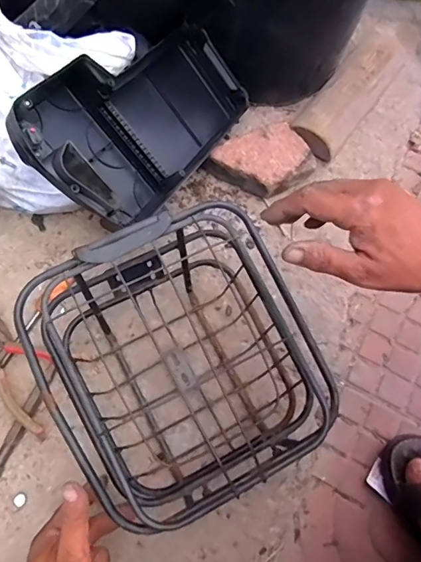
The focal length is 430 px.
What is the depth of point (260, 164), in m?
0.716
